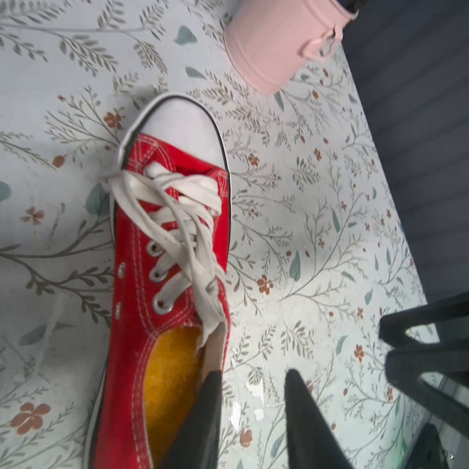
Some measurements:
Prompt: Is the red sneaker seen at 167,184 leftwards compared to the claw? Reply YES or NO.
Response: YES

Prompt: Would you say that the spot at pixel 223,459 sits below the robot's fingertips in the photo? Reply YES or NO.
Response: YES.

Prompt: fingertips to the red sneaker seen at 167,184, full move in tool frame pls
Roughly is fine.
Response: It's 5 centimeters to the left, 4 centimeters up and 8 centimeters forward in the gripper's frame.

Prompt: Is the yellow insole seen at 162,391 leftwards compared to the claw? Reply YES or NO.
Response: YES

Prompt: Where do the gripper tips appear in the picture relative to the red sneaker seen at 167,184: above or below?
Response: The gripper tips appear below the red sneaker seen at 167,184 in the picture.

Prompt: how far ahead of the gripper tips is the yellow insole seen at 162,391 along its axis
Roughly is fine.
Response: 2 centimeters ahead.

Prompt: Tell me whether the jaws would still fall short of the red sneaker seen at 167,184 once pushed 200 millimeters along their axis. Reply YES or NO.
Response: NO

